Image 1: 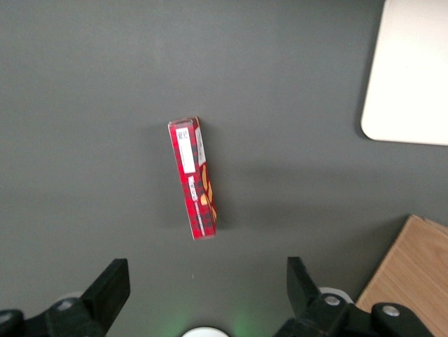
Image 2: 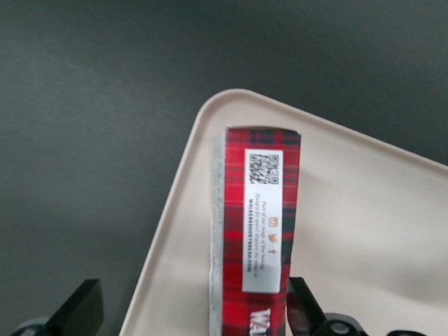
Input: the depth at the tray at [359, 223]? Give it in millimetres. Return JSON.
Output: {"estimate_mm": 269}
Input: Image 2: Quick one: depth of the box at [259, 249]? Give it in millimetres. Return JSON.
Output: {"estimate_mm": 140}
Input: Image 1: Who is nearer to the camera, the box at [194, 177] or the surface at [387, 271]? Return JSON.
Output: {"estimate": "box at [194, 177]"}
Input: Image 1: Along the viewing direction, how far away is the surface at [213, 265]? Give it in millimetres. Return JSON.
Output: {"estimate_mm": 627}
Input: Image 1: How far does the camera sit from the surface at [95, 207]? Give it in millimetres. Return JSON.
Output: {"estimate_mm": 593}
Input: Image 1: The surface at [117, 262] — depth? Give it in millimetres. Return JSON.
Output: {"estimate_mm": 141}
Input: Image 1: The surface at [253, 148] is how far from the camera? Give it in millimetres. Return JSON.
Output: {"estimate_mm": 550}
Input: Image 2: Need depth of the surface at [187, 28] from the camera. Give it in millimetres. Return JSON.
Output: {"estimate_mm": 261}
